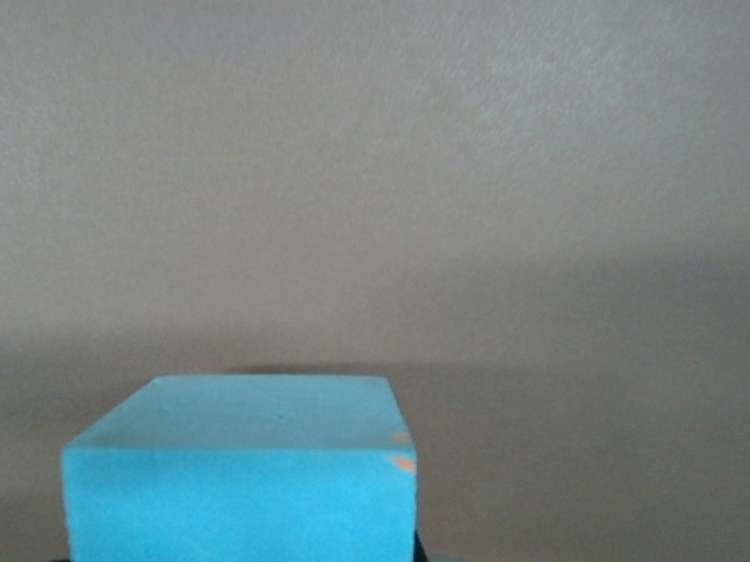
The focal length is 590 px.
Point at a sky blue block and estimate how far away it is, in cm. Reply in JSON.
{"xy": [231, 499], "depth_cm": 9.5}
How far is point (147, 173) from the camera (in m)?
0.175
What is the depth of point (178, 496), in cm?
9.5
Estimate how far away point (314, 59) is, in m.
0.170
